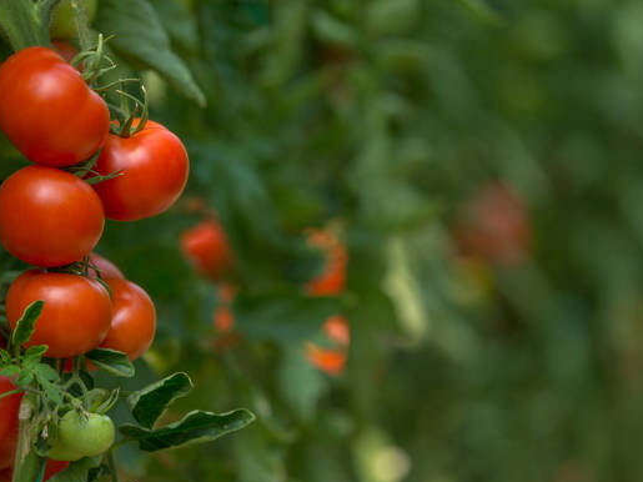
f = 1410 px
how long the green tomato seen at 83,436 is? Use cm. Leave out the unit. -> 3.9
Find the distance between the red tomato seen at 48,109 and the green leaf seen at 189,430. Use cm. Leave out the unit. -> 20.5
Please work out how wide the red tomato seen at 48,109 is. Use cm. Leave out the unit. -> 7.2
